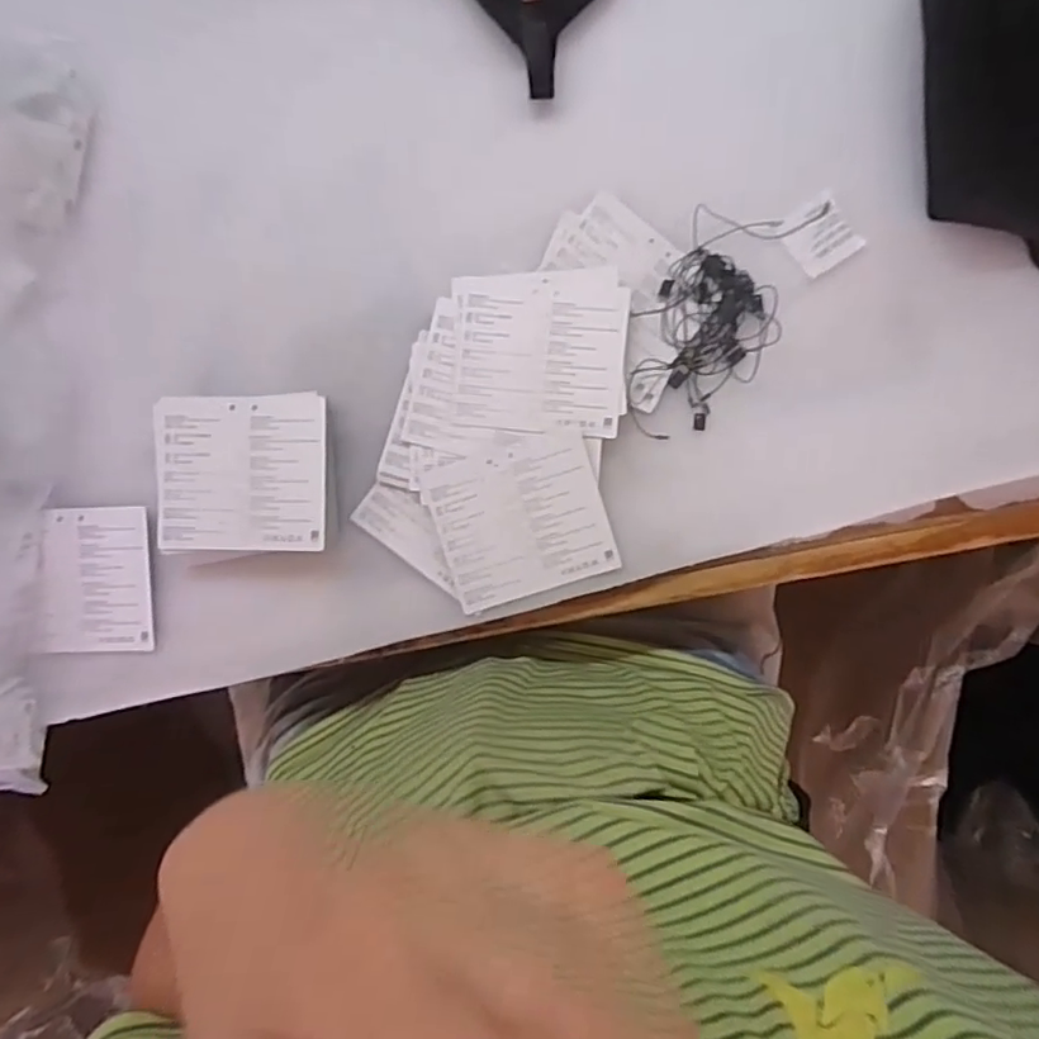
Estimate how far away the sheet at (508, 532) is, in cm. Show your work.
Endpoints: (439, 543), (600, 491)
Real span ≈ 10.2 cm
Span in pixels = sqrt((600 - 439)^2 + (543 - 491)^2) = 169 px
Focal length ≈ 730 px
Depth = focal length * real span / span in pixels = 730 * 10.2 / 169 = 44.1 cm
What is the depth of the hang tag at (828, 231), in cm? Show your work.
Endpoints: (799, 208), (840, 264)
Real span ≈ 4.2 cm
Span in pixels = sqrt((840 - 799)^2 + (264 - 208)^2) = 69 px
Depth = focal length * real span / span in pixels = 730 * 4.2 / 69 = 44.4 cm
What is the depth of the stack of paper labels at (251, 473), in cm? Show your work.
Endpoints: (155, 471), (328, 471)
Real span ≈ 10.3 cm
Span in pixels = 328 - 155 = 173 px
Depth = focal length * real span / span in pixels = 730 * 10.3 / 173 = 43.5 cm
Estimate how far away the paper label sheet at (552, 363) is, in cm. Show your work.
Endpoints: (456, 357), (625, 356)
Real span ≈ 10.2 cm
Span in pixels = sqrt((625 - 456)^2 + (357 - 356)^2) = 169 px
Depth = focal length * real span / span in pixels = 730 * 10.2 / 169 = 44.1 cm
